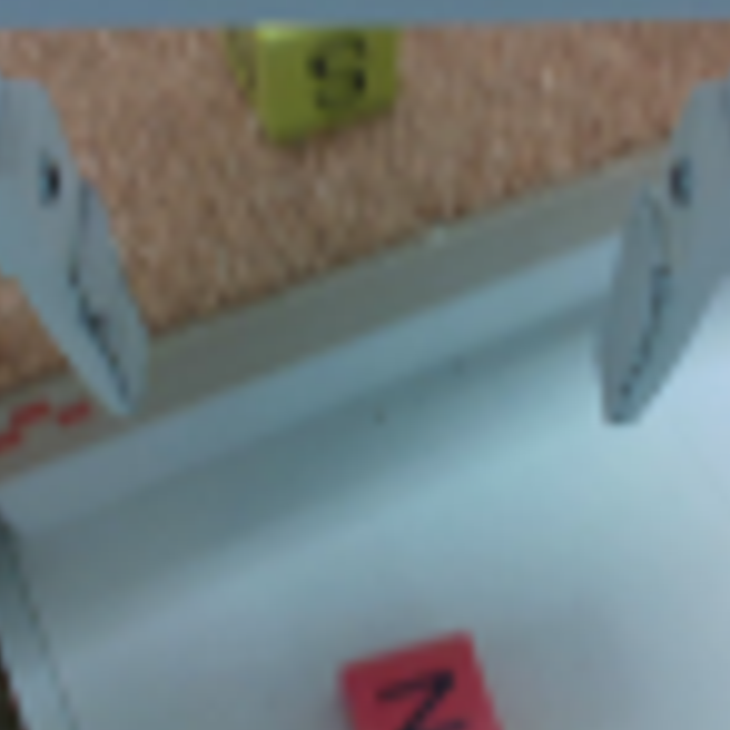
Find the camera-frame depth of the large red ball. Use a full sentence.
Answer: No large red ball in view, so I can't say.
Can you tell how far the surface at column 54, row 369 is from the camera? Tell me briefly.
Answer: About 221 millimeters from the camera.
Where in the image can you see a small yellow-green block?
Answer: column 320, row 73
